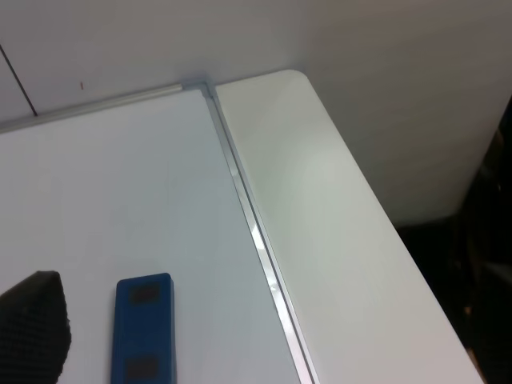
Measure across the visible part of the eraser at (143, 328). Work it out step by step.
Physical size ~ 5.6 cm
Opposite edges: (114, 328), (174, 328)
Size in the image = 174 - 114 = 60 px
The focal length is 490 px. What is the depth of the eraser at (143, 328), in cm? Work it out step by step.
Distance from the camera = focal length * physical size / size in the image = 490 * 5.6 / 60 = 45.7 cm
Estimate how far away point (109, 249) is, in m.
0.540
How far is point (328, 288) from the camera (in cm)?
50.5
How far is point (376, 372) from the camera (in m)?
0.446
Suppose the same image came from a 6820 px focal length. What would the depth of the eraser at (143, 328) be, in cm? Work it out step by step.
Distance from the camera = focal length * physical size / size in the image = 6820 * 5.6 / 60 = 636.5 cm
